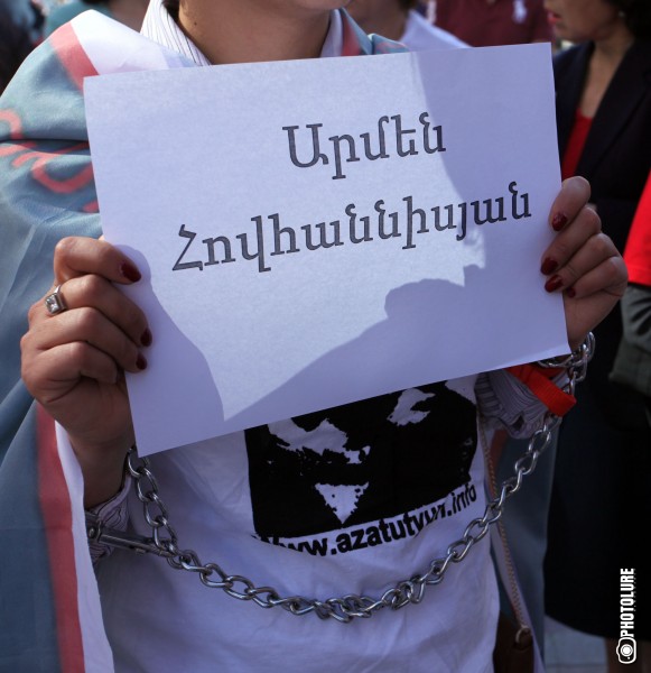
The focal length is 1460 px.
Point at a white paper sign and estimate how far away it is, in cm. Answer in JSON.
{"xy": [327, 227], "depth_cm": 95.9}
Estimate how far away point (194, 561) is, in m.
1.011
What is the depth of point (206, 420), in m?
0.952
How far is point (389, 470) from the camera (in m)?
1.049
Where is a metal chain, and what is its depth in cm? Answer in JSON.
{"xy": [342, 602], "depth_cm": 102.8}
